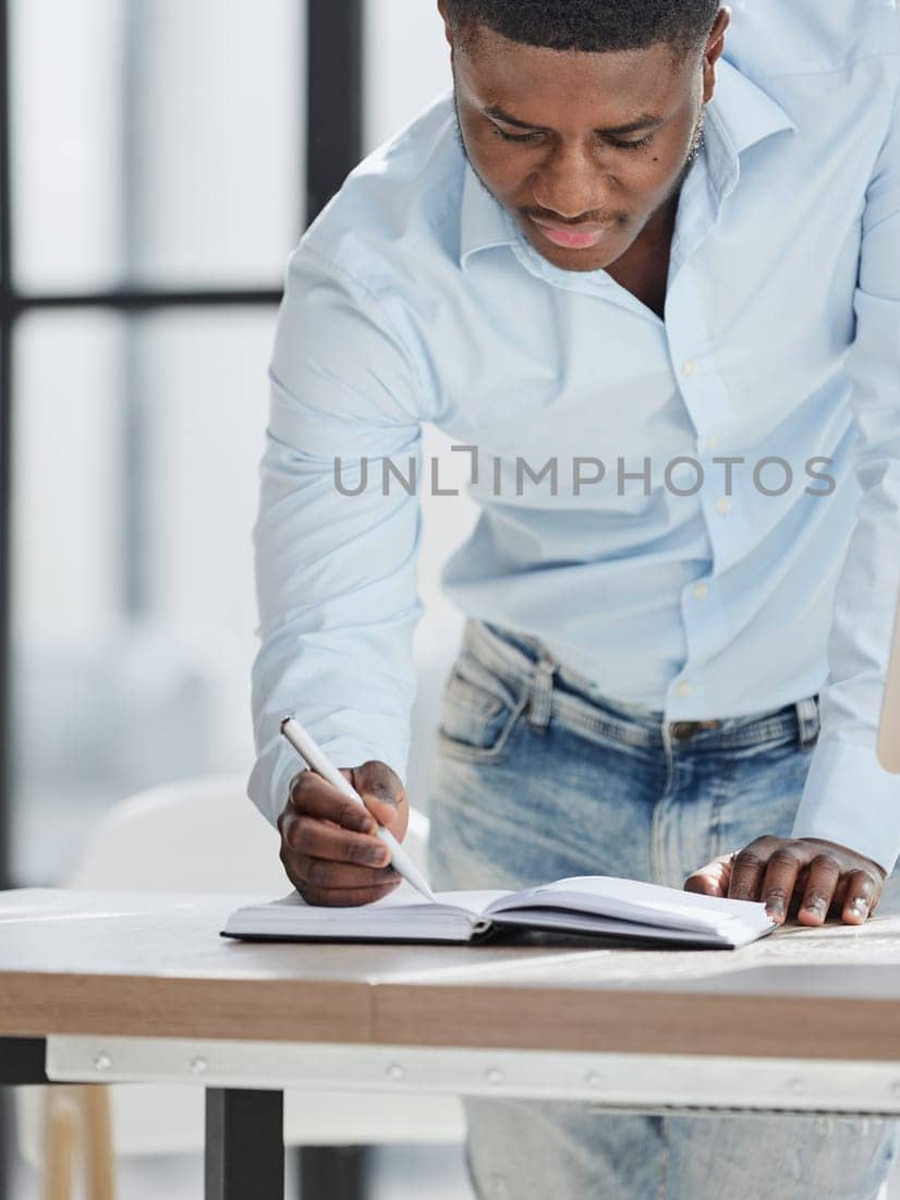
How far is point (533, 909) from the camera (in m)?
2.79
